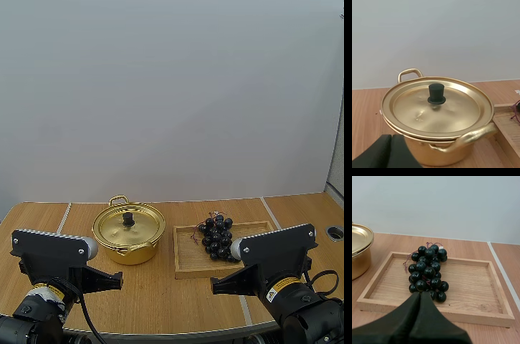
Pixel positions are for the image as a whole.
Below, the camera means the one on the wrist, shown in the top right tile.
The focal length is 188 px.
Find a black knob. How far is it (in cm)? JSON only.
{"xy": [436, 93], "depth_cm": 27.4}
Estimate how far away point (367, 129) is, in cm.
35.2
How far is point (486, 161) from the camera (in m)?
0.279
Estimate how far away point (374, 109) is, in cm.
40.9
